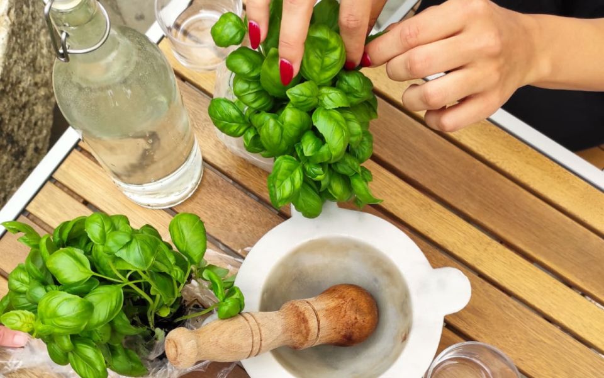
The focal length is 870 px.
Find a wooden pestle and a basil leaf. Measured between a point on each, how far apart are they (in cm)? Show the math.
Wooden pestle: at (279, 327), depth ≈ 68.9 cm
Basil leaf: at (322, 55), depth ≈ 66.4 cm
Difference across the image ≈ 21.4 cm
Depth difference = 68.9 - 66.4 = 2.5 cm
Distance = sqrt(difference across the image^2 + depth difference^2) = sqrt(21.4^2 + 2.5^2) = 21.5 cm
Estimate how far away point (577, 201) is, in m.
0.859
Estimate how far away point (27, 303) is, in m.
0.610
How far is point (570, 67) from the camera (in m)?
0.809
